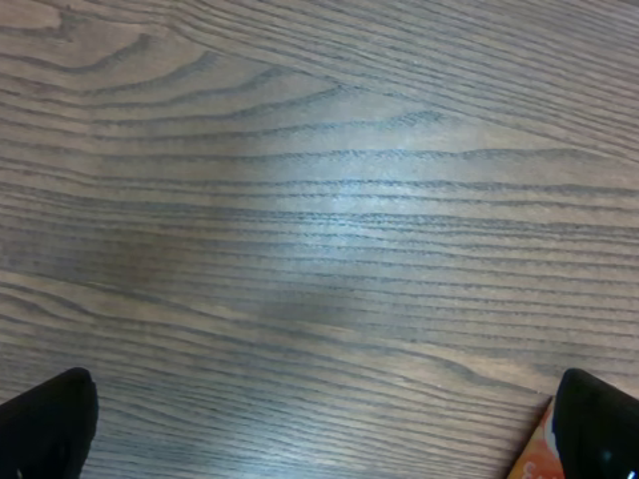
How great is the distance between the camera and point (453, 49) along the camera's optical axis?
220 mm

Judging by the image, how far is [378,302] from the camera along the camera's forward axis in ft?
0.731

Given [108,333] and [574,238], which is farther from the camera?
[574,238]

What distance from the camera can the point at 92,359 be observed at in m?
0.206

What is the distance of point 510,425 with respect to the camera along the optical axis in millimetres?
237

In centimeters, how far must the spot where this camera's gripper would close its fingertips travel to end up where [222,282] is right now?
12.6

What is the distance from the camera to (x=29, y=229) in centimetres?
19.9

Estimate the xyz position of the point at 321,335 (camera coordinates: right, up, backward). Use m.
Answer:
(0.001, -0.049, -0.220)

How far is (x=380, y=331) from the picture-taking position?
224 mm

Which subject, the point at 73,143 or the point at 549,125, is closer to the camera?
the point at 73,143

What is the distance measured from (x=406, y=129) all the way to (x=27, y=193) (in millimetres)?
184

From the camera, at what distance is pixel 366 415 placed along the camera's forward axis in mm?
226

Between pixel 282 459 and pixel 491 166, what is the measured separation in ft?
0.613

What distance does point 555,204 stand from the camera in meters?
0.232

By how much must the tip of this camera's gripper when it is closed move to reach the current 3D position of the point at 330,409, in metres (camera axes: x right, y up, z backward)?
(0.007, -0.054, -0.128)

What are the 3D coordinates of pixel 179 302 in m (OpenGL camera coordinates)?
(-0.068, -0.031, -0.210)

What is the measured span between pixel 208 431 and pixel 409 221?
0.147m

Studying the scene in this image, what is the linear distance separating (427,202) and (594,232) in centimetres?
9.7

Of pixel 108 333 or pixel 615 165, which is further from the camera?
pixel 615 165

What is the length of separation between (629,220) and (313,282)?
0.180 metres

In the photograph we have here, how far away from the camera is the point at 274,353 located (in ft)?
0.713

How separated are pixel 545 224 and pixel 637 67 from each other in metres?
0.100

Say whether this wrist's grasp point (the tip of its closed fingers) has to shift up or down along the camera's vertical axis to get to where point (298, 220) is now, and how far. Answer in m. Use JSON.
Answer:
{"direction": "up", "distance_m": 0.043}

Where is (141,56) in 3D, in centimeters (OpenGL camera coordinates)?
(-8.3, 8.6, -20.1)

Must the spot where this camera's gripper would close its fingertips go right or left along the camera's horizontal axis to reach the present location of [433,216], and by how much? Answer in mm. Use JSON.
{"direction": "right", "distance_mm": 60}
